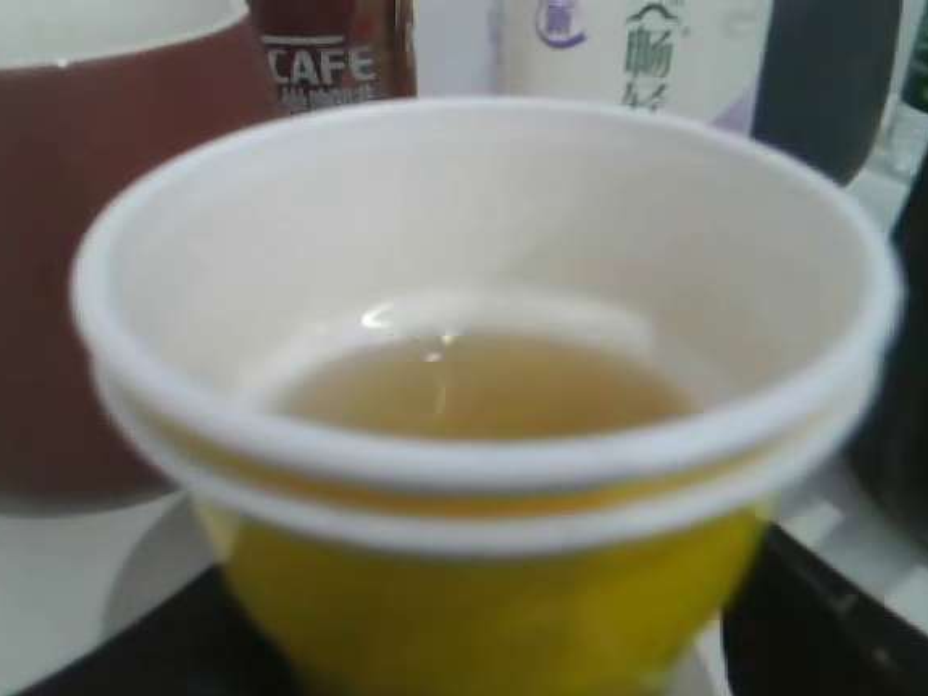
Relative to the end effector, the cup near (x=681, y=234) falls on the right.
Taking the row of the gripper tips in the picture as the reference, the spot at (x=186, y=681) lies below it.
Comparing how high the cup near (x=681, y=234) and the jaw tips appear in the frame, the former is higher.
